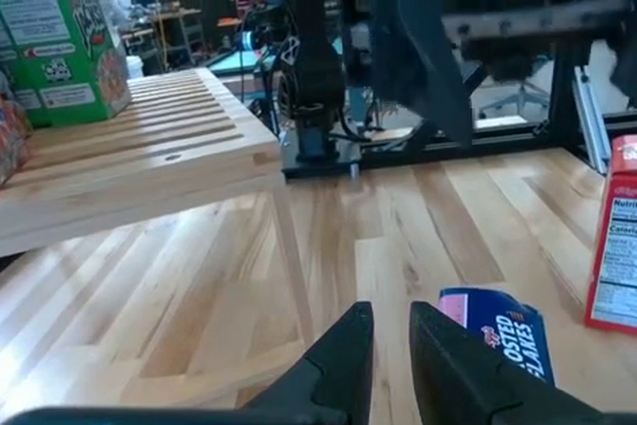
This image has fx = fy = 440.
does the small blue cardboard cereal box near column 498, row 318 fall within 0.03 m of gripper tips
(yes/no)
no

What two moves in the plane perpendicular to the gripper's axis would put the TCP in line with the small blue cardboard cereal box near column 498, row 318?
0.041 m right / 0.022 m down

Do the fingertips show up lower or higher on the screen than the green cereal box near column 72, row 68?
lower

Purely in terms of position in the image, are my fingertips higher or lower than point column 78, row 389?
higher

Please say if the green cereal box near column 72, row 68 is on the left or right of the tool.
left

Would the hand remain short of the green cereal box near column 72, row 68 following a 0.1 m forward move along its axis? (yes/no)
yes

